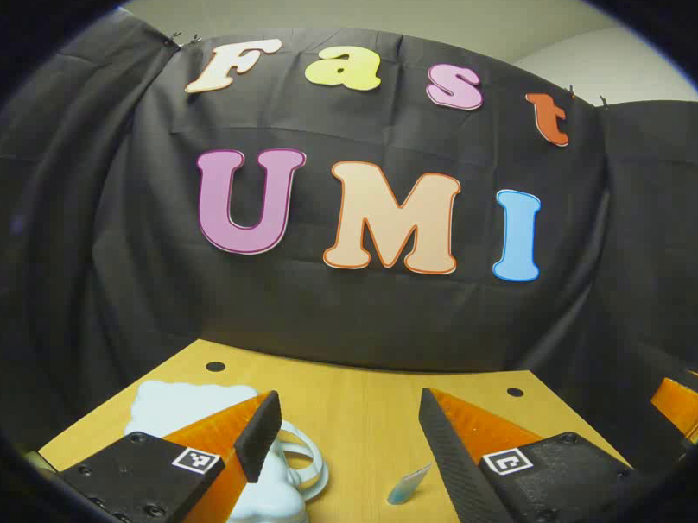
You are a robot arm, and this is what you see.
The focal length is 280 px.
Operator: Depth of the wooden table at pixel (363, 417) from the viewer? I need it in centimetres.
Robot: About 42.4 cm
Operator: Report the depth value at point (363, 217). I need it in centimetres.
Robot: About 56.2 cm
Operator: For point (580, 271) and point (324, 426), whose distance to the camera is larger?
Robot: Point (580, 271)
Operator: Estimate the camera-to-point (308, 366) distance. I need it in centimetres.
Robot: About 60.4 cm
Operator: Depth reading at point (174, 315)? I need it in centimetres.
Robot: About 61.7 cm
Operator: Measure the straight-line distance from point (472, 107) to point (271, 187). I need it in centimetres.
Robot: About 52.8 cm
